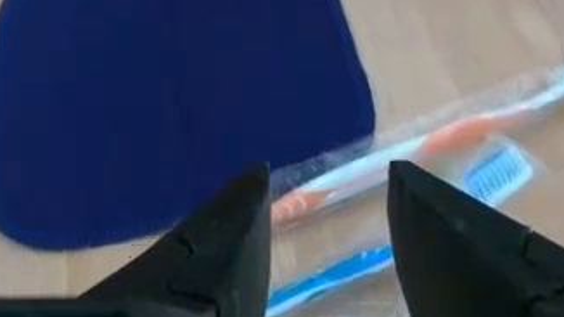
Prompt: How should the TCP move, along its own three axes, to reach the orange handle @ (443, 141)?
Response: 6.8 cm to the right; 5.7 cm down; 13.6 cm forward

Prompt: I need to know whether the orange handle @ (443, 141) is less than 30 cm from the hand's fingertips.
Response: Yes

